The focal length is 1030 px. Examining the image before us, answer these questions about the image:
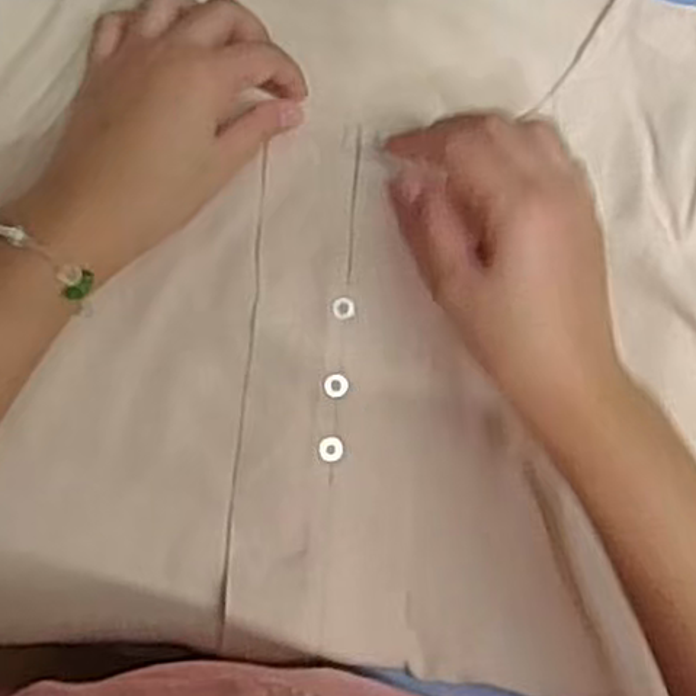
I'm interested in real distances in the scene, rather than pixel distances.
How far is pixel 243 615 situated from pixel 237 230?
0.563 ft

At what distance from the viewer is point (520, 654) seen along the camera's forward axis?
48.4cm

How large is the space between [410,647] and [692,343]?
0.619 feet

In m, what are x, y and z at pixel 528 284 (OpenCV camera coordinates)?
(0.067, -0.024, 0.386)

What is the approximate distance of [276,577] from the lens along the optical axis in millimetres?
466

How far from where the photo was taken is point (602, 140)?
48.7 centimetres

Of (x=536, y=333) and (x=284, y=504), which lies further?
(x=284, y=504)

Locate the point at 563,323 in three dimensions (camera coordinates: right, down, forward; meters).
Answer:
(0.080, -0.010, 0.390)

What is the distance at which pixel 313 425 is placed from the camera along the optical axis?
0.471 meters

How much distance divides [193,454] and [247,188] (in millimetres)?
124

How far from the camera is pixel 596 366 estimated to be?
0.397m

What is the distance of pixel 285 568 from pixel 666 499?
0.564 ft

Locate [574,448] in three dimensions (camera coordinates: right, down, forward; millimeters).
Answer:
(83, 36, 389)

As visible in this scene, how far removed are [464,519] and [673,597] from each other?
0.126 meters

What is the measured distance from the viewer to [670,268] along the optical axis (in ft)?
1.567

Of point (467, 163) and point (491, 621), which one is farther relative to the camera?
point (491, 621)

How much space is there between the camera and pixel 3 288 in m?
0.365

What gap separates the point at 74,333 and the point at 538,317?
0.212 metres

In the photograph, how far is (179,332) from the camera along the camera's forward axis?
47.3 cm

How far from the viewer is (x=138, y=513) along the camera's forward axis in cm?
47.0

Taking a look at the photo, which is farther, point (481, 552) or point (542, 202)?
point (481, 552)
